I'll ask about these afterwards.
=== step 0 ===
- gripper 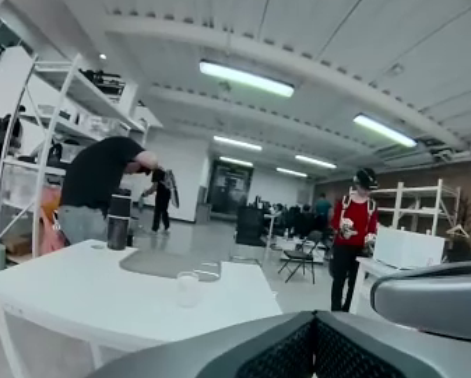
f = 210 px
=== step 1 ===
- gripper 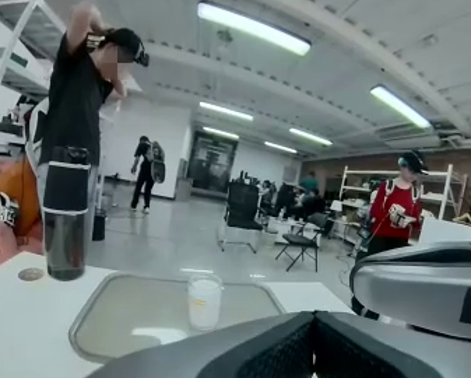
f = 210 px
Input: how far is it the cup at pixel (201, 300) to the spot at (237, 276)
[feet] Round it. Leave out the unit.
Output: 7
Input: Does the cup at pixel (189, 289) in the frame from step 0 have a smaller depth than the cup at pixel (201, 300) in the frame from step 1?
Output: No.
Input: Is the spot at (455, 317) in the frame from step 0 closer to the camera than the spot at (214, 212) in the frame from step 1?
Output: Yes.
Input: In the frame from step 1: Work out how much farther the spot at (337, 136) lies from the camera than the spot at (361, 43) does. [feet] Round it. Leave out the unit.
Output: 10
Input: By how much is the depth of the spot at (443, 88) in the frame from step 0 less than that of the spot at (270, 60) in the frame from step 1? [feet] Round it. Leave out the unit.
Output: 5
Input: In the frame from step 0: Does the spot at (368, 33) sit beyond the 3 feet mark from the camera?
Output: Yes.
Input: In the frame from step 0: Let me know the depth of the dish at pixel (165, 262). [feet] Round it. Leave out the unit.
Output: 3
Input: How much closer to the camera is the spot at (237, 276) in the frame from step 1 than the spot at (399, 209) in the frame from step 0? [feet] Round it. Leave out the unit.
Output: 3
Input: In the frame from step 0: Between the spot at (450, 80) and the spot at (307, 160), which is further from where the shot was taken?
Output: spot at (307, 160)
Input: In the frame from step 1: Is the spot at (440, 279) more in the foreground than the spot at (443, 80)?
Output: Yes.
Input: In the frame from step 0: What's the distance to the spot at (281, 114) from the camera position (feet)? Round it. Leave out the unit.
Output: 14
